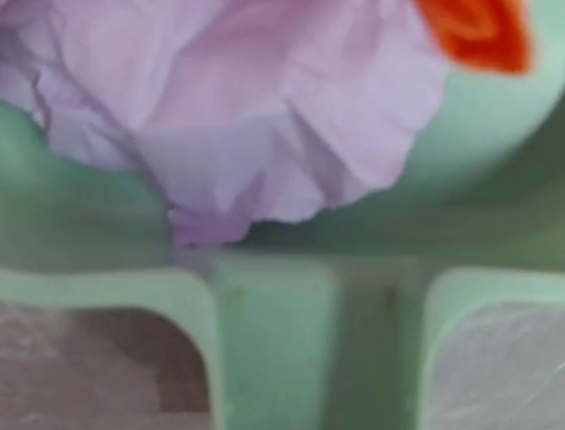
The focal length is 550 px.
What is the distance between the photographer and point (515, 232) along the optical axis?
86mm

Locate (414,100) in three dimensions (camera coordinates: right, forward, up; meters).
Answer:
(0.019, 0.078, 0.017)

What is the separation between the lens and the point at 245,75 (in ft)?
0.232

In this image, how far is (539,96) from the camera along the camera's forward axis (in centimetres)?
8.8

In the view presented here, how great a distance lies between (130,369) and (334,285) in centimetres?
5.6

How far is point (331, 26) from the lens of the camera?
0.071 meters

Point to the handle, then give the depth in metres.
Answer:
(323, 408), 0.064 metres

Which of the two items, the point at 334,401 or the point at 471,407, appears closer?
the point at 334,401

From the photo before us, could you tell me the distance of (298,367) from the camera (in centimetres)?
6.5

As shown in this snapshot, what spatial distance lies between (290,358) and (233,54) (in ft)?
0.131

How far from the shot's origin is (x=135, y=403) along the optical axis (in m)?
0.105

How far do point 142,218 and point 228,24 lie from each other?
0.035 meters

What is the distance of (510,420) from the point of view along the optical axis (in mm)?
111

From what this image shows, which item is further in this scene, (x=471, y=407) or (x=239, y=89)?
(x=471, y=407)

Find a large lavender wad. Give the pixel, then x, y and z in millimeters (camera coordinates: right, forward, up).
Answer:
[203, 57], at (-11, 73, 21)

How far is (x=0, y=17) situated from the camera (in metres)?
0.074

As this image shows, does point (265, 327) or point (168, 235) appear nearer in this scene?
point (265, 327)

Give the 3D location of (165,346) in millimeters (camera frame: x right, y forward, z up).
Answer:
(-22, 102, -25)

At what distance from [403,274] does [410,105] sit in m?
0.026
